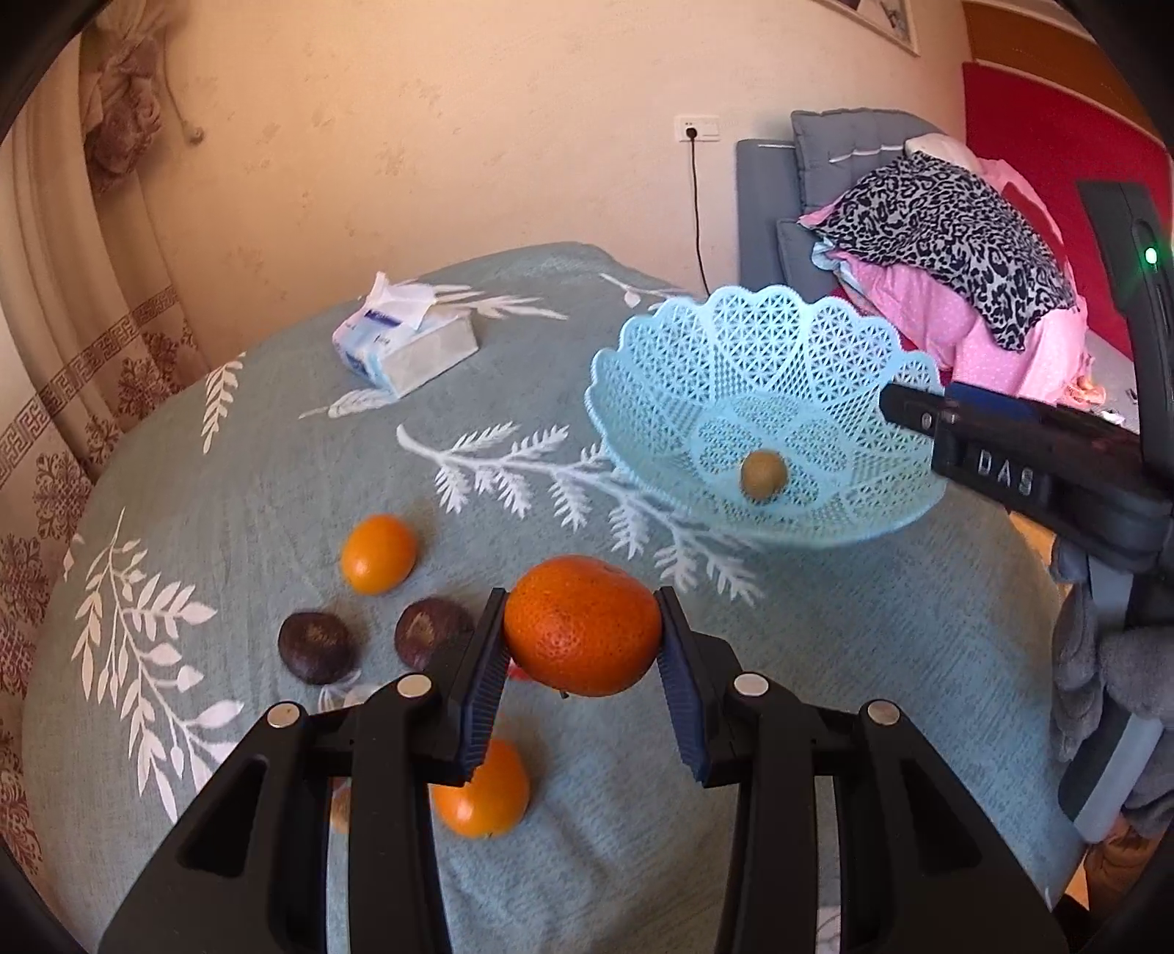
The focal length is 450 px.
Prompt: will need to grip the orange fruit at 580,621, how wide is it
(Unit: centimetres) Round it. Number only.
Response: 4

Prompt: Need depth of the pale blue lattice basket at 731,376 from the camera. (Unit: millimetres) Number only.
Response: 304

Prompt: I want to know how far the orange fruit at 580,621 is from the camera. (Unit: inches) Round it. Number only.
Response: 4

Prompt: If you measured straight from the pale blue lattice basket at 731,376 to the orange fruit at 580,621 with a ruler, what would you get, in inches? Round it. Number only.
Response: 10

